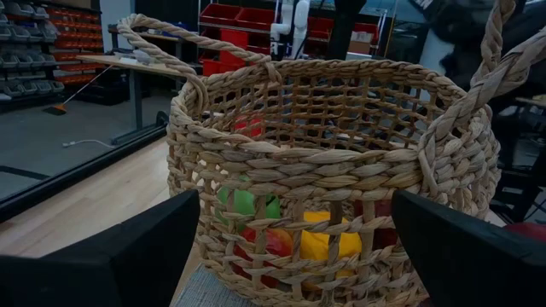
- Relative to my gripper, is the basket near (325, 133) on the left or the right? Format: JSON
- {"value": "right"}
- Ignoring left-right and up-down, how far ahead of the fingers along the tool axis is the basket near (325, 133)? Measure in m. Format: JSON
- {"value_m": 0.288}
